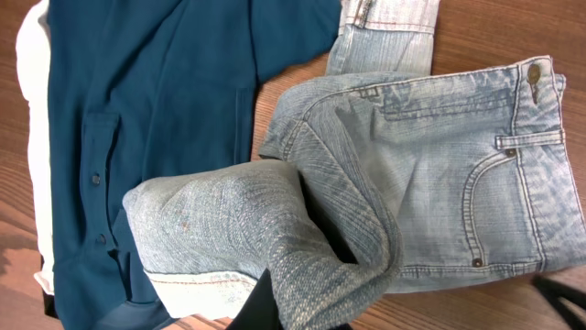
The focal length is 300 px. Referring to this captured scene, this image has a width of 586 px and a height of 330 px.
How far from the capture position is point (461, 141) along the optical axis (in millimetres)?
304

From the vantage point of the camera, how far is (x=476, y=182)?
11.94 inches

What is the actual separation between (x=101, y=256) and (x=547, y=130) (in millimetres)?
473

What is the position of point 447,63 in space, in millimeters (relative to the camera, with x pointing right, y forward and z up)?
(164, 315, 109)

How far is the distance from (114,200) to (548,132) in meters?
0.438

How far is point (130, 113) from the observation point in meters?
0.306

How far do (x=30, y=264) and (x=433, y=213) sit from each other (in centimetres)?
46.0

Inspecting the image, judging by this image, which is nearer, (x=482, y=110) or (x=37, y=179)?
(x=482, y=110)

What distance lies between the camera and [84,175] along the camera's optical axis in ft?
0.987

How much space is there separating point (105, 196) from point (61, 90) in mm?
124

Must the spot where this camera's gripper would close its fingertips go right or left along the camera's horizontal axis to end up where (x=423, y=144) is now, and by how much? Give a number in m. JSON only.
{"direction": "right", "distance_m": 0.135}

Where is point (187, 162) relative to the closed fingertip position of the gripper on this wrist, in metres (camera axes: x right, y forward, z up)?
(-0.111, 0.216, 0.037)

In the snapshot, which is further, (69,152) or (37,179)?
(37,179)

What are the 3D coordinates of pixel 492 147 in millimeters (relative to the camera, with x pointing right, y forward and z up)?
(202, 301, 19)

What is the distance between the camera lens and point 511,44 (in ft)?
1.017

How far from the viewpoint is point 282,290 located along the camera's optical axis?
71 millimetres

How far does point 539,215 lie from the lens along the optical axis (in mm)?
293

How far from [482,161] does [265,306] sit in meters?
0.313

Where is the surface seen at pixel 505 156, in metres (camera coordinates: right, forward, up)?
(0.215, 0.299, 0.010)

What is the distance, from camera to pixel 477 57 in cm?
31.3

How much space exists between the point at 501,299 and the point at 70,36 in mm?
536

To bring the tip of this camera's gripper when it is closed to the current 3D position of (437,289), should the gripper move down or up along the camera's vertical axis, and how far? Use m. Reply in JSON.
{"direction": "down", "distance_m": 0.095}

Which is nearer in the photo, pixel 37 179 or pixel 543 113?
pixel 543 113

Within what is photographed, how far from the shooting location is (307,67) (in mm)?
328

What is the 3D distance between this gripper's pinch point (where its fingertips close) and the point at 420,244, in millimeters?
253
